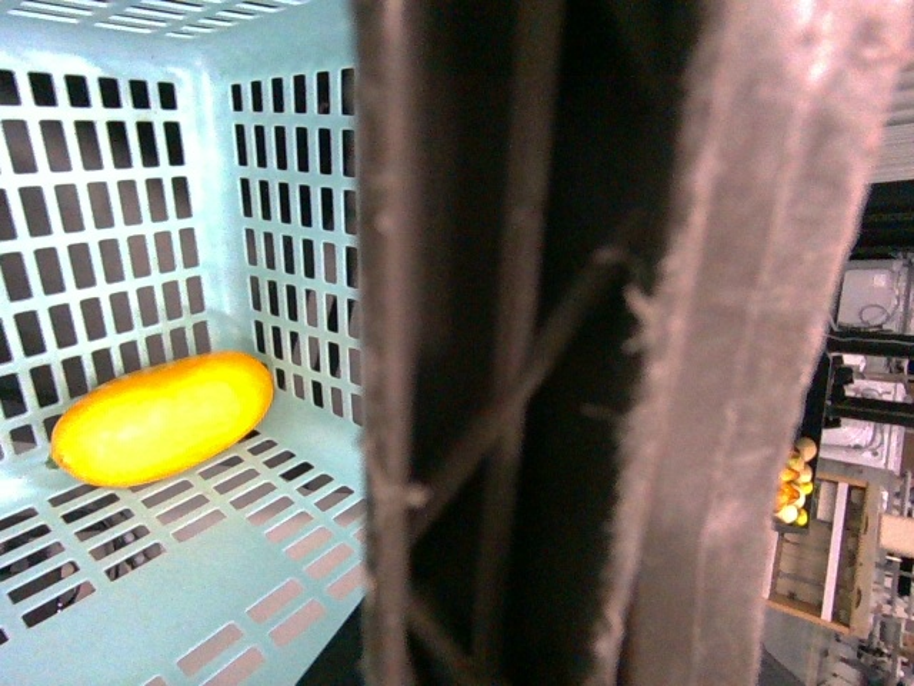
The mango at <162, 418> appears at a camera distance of 29.1 centimeters.
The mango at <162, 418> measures 5.8 centimeters across.
